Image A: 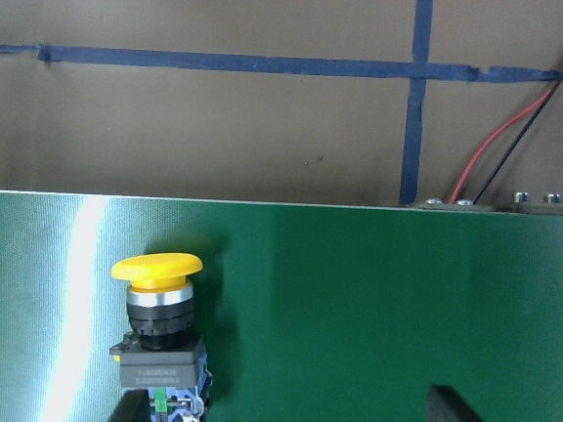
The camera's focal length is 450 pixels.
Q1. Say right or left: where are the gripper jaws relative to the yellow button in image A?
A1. Right.

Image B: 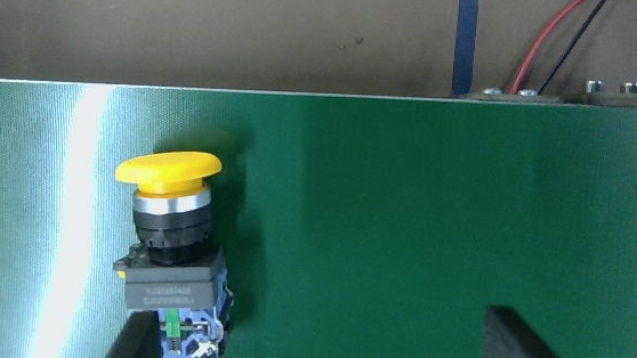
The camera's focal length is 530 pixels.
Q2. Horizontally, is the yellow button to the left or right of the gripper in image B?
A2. Left.

